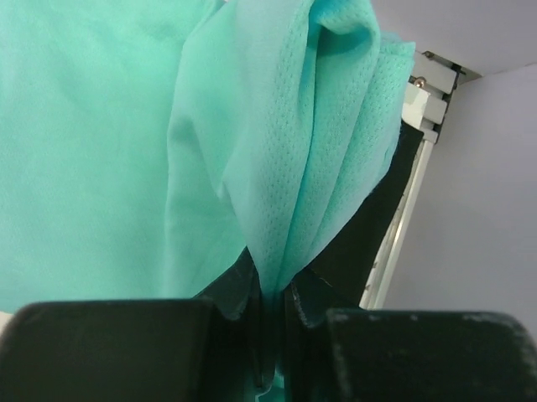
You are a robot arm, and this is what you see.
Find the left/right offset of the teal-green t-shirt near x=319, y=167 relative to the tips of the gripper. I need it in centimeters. right 1.3 cm
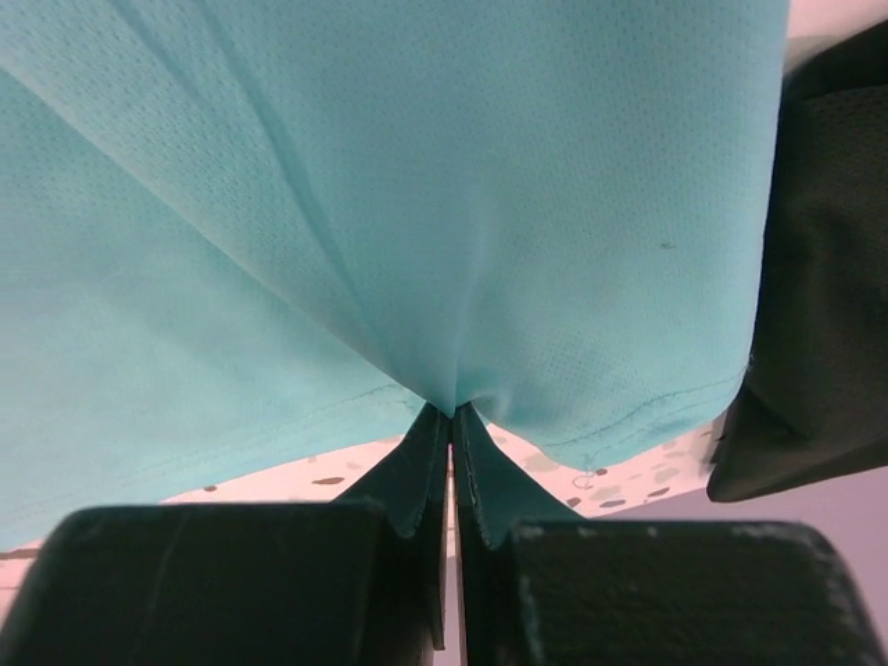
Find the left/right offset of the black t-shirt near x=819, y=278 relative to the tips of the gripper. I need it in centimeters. right 8.7 cm
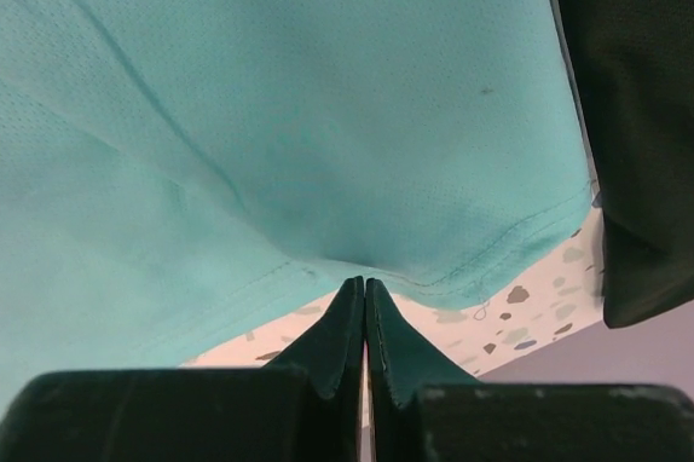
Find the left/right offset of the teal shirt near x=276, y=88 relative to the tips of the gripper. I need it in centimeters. left 2.0 cm
